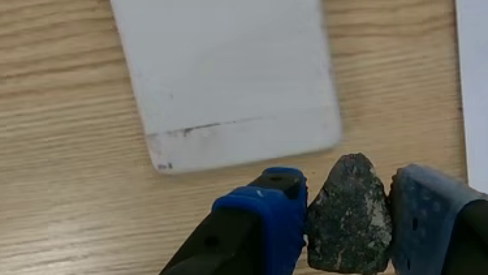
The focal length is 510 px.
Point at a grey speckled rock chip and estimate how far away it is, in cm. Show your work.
Location: (348, 217)
Edges: (344, 272), (357, 154)
Span in the image = √((357 − 344)² + (272 − 154)²) = 119 px
Actual span ≈ 3.1 cm
Depth = focal length × actual span / span in the image = 510 × 3.1 / 119 = 13.3 cm
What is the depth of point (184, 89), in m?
0.156
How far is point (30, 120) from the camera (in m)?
0.173
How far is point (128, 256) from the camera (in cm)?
18.7
